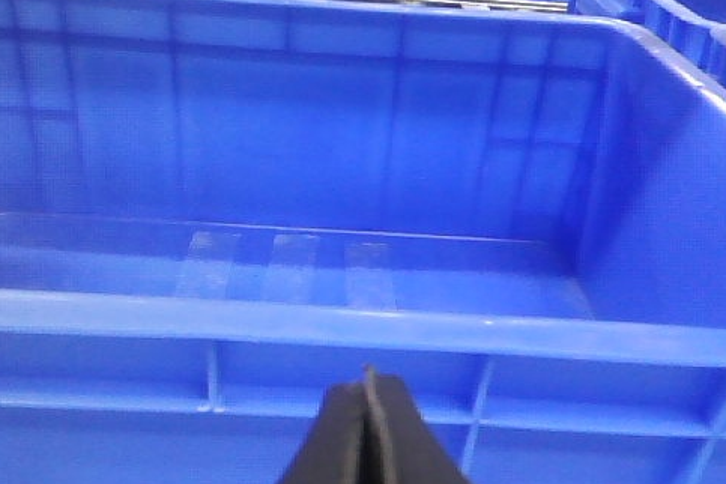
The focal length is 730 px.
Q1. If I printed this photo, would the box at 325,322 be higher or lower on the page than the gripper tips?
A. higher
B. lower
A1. A.

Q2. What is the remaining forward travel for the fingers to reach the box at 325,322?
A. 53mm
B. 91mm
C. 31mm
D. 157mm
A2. A.

